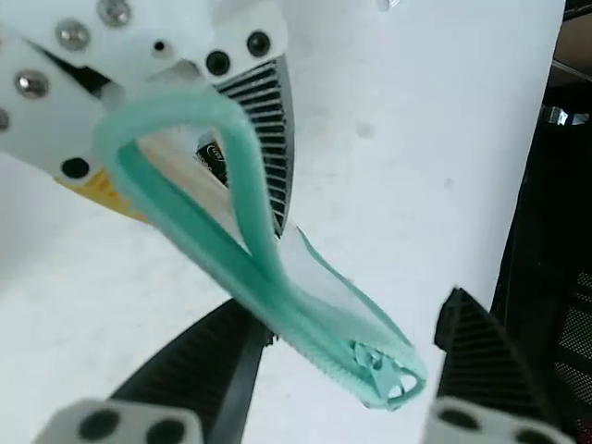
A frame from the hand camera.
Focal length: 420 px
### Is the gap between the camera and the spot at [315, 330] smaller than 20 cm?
yes

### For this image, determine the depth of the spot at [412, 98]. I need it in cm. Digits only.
37.6

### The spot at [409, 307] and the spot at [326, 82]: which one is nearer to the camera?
spot at [326, 82]

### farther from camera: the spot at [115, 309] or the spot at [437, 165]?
spot at [437, 165]

